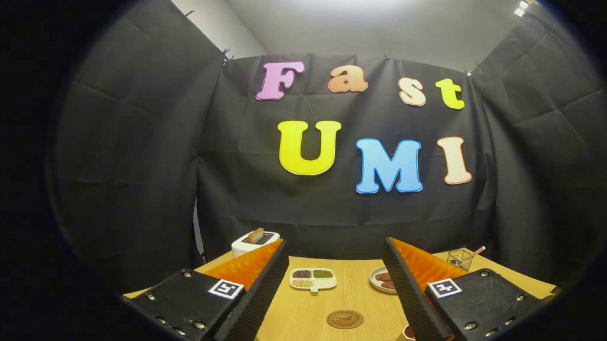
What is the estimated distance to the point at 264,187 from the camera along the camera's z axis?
92.5 centimetres

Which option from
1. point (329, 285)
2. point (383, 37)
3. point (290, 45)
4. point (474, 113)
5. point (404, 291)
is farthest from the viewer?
point (290, 45)

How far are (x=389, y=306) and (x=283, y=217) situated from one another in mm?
637

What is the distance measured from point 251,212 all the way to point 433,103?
1202 mm

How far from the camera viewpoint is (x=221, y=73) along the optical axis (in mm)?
1077

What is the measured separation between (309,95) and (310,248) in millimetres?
908

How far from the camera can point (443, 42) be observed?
1.31 meters

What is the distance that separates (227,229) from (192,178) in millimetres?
361

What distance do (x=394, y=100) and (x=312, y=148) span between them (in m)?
0.54

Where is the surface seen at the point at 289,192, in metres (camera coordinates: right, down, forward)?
(-0.067, 0.120, 0.905)

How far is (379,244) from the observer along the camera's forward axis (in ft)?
2.61

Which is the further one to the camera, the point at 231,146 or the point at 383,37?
the point at 383,37

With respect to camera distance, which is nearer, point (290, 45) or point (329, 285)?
point (329, 285)

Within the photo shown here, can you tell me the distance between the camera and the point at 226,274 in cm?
9.4

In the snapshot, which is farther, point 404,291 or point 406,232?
point 406,232

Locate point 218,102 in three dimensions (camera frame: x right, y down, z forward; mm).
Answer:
(-528, -454, 1024)

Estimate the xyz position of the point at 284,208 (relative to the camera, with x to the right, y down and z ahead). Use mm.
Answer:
(-94, 203, 895)

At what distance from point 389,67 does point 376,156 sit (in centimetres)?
68.7

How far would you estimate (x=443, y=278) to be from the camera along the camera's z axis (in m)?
0.07

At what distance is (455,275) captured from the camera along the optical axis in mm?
66

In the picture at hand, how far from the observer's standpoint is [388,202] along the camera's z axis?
2.713 ft

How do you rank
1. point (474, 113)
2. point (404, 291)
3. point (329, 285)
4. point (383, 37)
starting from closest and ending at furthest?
point (404, 291) < point (329, 285) < point (474, 113) < point (383, 37)

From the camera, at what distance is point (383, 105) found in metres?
0.91
